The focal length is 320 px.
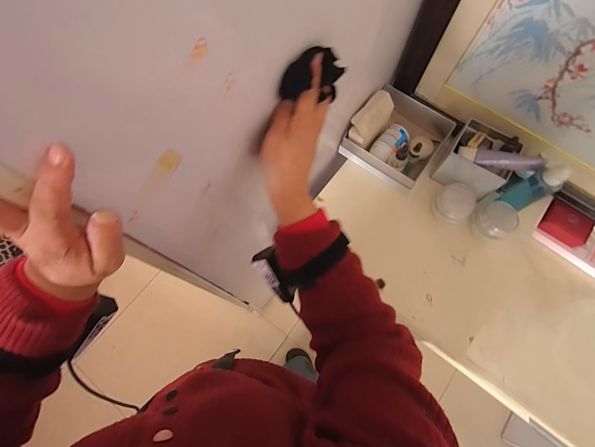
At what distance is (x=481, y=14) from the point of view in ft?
1.57

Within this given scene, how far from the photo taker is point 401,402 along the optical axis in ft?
0.85

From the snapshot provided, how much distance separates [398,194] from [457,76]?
9.23 inches

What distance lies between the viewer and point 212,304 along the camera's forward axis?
4.660 feet

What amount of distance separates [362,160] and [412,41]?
229mm

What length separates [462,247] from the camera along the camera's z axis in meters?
0.60

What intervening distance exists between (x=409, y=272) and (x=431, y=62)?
394 mm

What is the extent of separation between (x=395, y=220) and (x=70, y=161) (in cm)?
54.4

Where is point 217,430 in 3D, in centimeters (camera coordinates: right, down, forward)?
(-6.2, 15.9, 24.3)

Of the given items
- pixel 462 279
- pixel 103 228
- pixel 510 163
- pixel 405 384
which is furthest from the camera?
pixel 462 279

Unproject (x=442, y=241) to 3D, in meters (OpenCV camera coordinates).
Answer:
(0.276, 0.035, 0.600)

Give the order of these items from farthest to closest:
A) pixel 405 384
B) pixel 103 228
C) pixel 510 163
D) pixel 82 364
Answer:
pixel 82 364
pixel 510 163
pixel 405 384
pixel 103 228

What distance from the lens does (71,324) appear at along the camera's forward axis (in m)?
0.27

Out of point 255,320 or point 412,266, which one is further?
point 255,320

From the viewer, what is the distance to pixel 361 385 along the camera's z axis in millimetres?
287

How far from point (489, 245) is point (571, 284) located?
0.859 feet

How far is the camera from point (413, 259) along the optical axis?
1.949ft

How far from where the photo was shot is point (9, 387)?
10.11 inches

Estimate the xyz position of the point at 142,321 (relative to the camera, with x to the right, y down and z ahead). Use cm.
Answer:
(-66.5, 42.1, 135.5)

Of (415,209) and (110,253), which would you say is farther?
(415,209)

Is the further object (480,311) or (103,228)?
(480,311)

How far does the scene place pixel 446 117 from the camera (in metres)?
0.64

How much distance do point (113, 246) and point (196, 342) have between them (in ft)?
4.25
